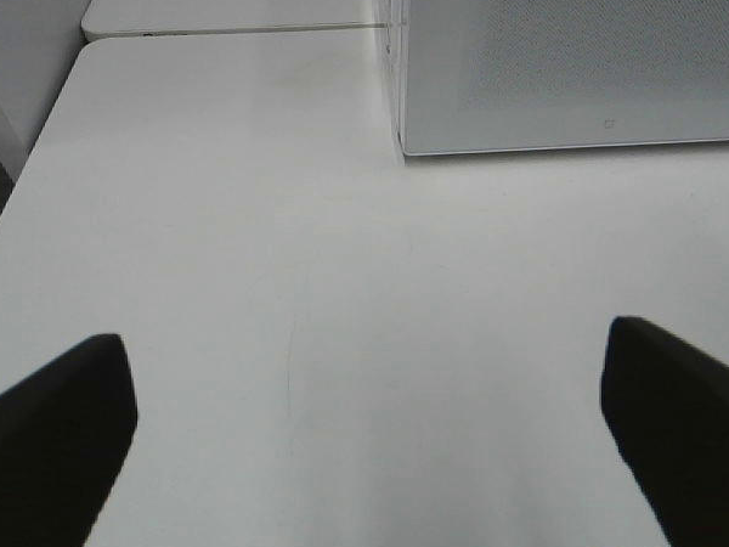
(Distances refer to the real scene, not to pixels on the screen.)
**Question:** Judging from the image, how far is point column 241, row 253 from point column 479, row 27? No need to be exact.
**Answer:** About 25cm.

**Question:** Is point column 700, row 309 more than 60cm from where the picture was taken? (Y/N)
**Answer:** N.

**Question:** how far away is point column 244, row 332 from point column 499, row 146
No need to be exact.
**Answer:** About 27cm.

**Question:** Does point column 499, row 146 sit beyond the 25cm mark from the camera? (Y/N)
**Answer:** Y.

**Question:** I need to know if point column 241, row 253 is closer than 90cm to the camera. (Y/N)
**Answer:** Y.

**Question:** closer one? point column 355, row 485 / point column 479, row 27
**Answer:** Point column 355, row 485.

